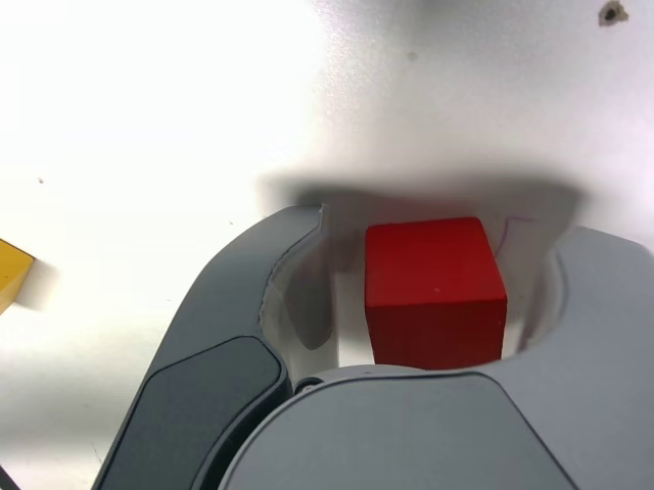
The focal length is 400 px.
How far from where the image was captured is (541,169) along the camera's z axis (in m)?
0.126

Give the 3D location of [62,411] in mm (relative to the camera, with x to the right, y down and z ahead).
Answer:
(-173, 110, 261)

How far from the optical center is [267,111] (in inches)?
4.86

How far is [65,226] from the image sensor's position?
161 mm

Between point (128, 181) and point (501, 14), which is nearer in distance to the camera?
point (501, 14)

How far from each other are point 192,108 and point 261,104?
2.2 centimetres

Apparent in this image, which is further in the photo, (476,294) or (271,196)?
(271,196)

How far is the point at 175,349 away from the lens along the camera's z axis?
0.075 meters

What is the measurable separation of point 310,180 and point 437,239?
0.048 m

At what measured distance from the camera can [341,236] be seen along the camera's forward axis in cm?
15.1

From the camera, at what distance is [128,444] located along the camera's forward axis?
61 millimetres

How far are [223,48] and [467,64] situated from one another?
0.069m

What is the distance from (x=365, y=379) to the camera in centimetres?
6.1

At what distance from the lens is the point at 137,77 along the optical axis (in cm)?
12.0

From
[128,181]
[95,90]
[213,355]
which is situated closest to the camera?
[213,355]

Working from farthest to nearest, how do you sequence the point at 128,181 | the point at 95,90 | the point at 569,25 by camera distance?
the point at 128,181, the point at 95,90, the point at 569,25

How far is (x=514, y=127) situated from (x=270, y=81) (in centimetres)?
7.4

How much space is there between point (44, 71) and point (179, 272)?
0.085m

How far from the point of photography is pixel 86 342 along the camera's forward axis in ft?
0.688

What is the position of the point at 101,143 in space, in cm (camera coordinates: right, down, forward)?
(-7.6, -3.5, 13.6)

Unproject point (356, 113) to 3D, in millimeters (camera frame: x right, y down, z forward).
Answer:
(10, -40, 121)

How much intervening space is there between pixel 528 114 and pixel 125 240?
0.502ft

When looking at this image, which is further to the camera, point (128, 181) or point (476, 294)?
point (128, 181)
